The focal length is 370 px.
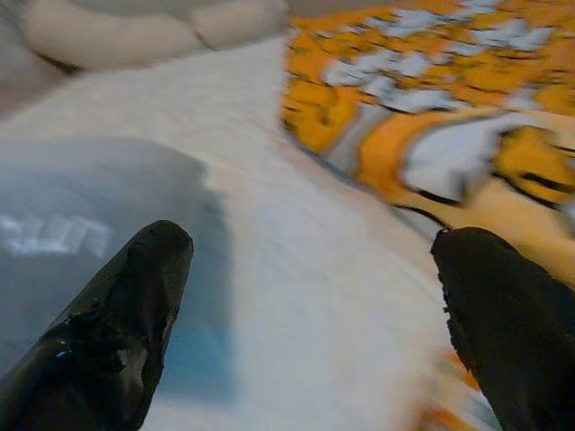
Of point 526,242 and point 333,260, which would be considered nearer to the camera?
point 526,242

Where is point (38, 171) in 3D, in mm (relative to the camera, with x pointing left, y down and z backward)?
(159, -29, -242)

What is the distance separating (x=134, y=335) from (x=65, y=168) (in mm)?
227

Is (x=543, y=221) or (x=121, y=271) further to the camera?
(x=543, y=221)

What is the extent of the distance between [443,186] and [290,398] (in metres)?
0.19

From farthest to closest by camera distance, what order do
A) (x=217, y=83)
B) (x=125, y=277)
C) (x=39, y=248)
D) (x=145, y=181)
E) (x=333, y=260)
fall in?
(x=217, y=83), (x=333, y=260), (x=145, y=181), (x=39, y=248), (x=125, y=277)

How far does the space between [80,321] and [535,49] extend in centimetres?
76.5

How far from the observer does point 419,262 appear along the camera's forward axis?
1.047ft

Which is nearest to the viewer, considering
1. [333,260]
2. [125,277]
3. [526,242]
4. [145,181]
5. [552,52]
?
[125,277]

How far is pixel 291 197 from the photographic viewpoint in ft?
1.39

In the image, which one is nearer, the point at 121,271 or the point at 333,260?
the point at 121,271

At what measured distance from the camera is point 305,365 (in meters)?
0.27

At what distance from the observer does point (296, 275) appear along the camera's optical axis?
332 millimetres

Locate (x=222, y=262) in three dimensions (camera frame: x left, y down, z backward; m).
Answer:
(0.060, 0.045, -0.358)

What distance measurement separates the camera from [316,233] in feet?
1.21

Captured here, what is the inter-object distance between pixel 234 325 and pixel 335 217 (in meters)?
0.15

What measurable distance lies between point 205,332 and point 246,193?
0.618 feet

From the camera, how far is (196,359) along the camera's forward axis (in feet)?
0.93

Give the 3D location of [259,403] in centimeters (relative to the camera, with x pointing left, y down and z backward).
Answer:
(1.7, 12.6, -25.1)

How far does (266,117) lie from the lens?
60.6cm

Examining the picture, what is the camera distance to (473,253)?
0.09 m

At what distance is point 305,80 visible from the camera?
2.222ft

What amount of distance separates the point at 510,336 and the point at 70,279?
8.13 inches
